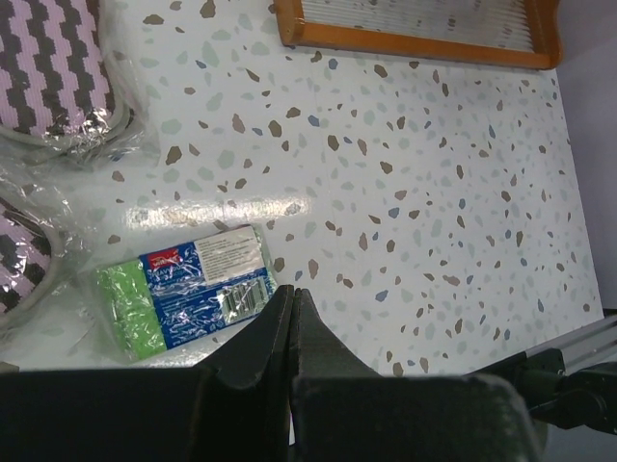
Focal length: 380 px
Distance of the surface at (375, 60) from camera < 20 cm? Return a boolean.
false
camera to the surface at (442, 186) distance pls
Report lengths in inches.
19.8 in
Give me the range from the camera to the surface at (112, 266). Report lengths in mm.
262 mm
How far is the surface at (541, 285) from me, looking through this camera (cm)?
57.5 cm
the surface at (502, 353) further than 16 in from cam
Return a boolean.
true
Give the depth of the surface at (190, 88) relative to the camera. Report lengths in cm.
36.4 cm
